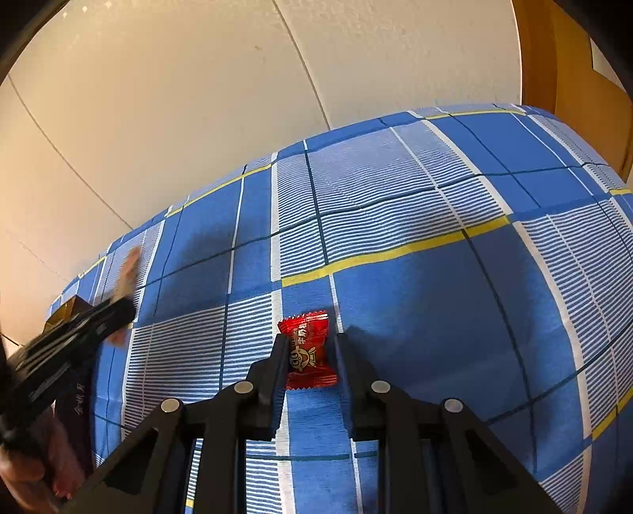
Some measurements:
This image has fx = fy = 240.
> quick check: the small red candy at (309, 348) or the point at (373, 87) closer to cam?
The small red candy at (309, 348)
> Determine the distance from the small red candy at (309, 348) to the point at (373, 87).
About 30.6 centimeters
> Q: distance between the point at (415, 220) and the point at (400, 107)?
About 22.4 centimeters
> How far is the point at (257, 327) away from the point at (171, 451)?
About 10.4 centimeters
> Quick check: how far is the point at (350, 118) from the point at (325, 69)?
About 7.8 centimeters
